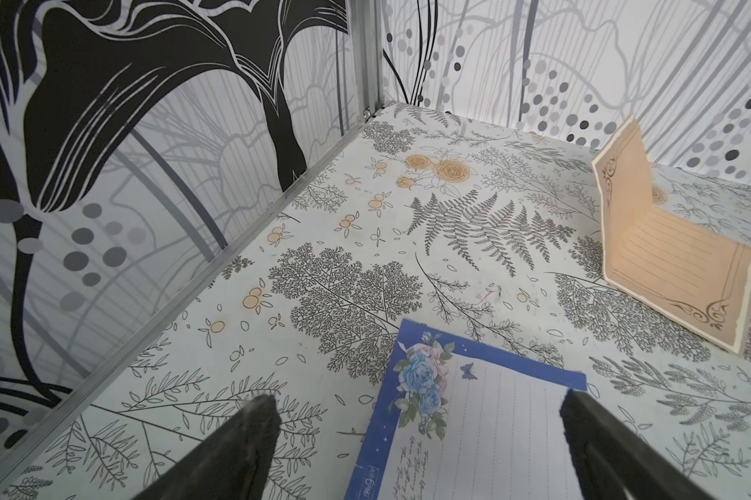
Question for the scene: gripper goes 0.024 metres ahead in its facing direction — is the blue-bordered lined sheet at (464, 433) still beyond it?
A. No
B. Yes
B. Yes
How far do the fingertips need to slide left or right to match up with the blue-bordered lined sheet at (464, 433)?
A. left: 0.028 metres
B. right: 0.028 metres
B. right: 0.028 metres
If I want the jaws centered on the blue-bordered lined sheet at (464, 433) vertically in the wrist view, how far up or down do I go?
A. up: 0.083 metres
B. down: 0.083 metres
B. down: 0.083 metres
